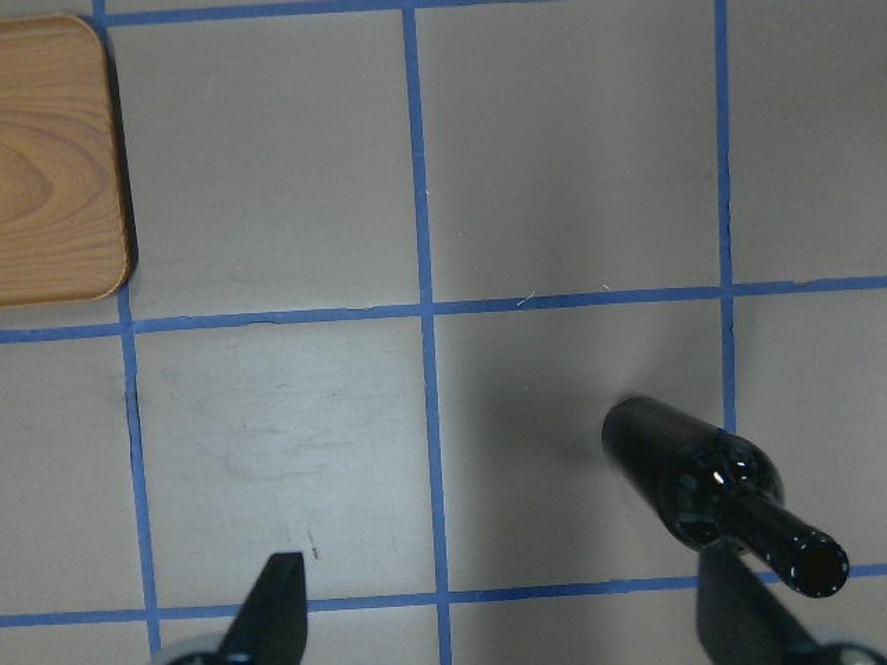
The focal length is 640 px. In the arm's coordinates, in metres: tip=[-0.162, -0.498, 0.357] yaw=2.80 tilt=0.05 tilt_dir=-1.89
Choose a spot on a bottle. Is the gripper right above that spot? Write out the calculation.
Bottle: pixel (713, 485)
Spot straight below the gripper: (463, 381)
Offset right in the picture ≈ 0.131 m
Offset up in the picture ≈ -0.036 m
Picture right, in the arm's axes = (cos(yaw), sin(yaw)) = (cos(2.80), sin(2.80)) = (-0.942, 0.335)
Picture up, in the arm's axes = (-sin(yaw), cos(yaw)) = (-0.335, -0.942)
Move = offset right × picture right + offset up × picture up = 0.131 × (-0.942, 0.335) + (-0.036) × (-0.335, -0.942) = (-0.111, 0.078) m
Goal = tip + move = (-0.162, -0.498) + (-0.111, 0.078) = (-0.273, -0.420) m
Length of the move = √((-0.111)² + 0.078²) = 0.136 m
Lined up (within 0.02 m)? 0.136 ≥ 0.02, so no
